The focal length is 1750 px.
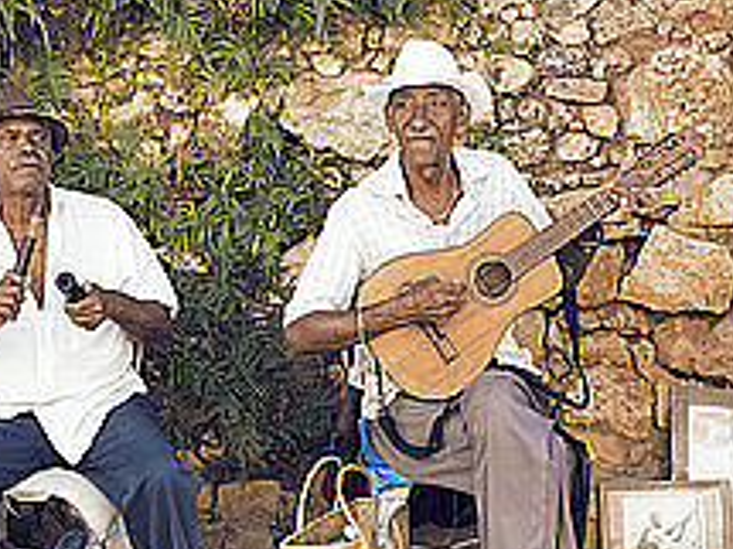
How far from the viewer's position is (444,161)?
4.66 m

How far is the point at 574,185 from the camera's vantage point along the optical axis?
217 inches

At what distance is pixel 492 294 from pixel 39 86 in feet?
5.90

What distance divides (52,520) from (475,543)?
4.81 feet

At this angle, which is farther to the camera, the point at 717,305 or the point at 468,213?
the point at 717,305

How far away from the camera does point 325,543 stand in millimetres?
4564

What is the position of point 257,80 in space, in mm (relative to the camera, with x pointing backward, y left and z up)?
(-5460, 341, 607)

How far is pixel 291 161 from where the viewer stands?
5491 millimetres

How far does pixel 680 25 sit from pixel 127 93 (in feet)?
5.72

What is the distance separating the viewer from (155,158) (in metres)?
5.52

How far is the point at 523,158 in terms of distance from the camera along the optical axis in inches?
217

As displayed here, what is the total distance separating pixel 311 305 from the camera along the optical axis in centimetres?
457

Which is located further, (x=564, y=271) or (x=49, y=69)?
(x=49, y=69)

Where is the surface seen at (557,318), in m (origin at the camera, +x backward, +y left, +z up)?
(-5.60, -0.61, -0.14)

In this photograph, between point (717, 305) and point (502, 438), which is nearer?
point (502, 438)

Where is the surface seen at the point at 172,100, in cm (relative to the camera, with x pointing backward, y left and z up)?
(-553, 62, 55)

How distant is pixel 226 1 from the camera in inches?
215

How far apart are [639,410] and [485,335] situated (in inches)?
52.3

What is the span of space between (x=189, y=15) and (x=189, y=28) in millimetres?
49

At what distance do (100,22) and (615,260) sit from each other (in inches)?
70.1

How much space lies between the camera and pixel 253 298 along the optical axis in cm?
549
